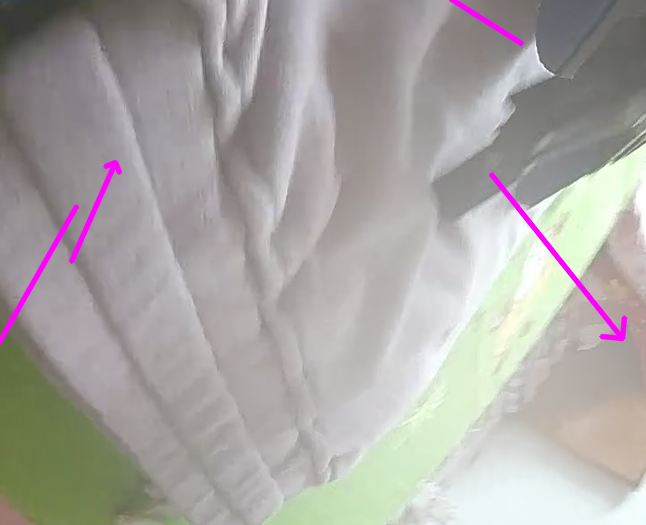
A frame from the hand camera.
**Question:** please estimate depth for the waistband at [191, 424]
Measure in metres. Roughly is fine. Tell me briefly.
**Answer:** The depth is 0.15 m.

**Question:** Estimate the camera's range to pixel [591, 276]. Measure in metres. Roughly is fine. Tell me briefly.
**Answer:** 1.41 m, roughly.

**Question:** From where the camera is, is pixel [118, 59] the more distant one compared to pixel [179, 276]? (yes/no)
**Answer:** No

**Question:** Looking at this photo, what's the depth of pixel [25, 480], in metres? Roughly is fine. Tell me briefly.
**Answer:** Roughly 0.16 m.

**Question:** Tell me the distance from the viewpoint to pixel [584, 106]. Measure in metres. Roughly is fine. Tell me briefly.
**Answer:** Roughly 0.16 m from the viewpoint.

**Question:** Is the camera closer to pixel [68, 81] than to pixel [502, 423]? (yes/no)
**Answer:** Yes

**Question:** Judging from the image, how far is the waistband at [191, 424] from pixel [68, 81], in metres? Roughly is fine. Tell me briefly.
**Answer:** They're about 0.10 m apart.

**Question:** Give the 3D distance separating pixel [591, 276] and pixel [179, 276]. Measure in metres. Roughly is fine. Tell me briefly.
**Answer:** Roughly 1.50 m.

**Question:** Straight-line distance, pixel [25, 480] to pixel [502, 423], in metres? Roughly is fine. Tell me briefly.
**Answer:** Straight line: 1.63 m.

